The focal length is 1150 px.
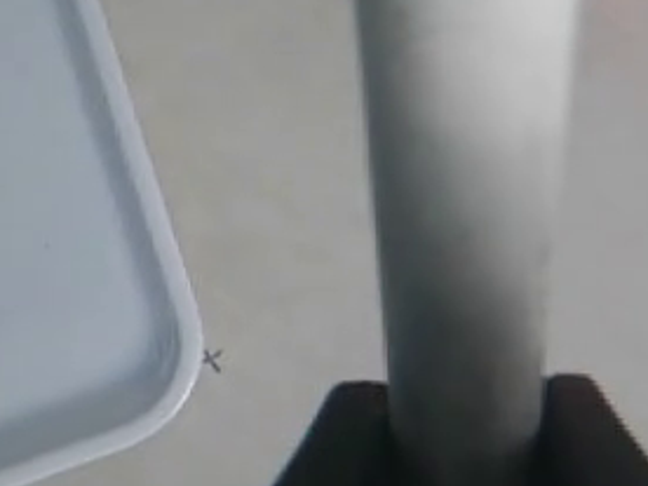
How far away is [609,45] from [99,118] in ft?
0.52

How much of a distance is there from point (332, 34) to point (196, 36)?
0.04 meters

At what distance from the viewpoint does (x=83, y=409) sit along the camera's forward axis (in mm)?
362

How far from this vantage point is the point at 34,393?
36.5 cm

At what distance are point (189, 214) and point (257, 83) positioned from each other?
0.04m

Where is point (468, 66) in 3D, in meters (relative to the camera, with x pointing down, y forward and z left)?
(-0.012, 0.077, -0.010)

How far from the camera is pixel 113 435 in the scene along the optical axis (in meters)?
0.36

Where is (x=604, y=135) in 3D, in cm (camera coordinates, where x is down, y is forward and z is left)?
(-3.2, 34.0, -8.4)

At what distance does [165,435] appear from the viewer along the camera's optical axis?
0.36 meters

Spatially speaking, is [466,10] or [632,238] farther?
[632,238]

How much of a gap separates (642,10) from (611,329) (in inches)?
3.81

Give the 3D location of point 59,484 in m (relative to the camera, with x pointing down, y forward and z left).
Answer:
(0.071, 0.364, 0.078)

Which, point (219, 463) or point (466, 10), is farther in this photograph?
point (219, 463)

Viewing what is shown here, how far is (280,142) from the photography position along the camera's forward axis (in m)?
0.36

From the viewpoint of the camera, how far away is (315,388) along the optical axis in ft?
1.16

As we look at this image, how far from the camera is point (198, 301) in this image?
1.178 feet

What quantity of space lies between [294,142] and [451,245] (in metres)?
0.27

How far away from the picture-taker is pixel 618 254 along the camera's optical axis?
338 millimetres

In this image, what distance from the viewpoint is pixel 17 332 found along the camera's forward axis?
0.37 metres

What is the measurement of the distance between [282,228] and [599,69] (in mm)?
108

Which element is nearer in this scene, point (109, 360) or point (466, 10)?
point (466, 10)
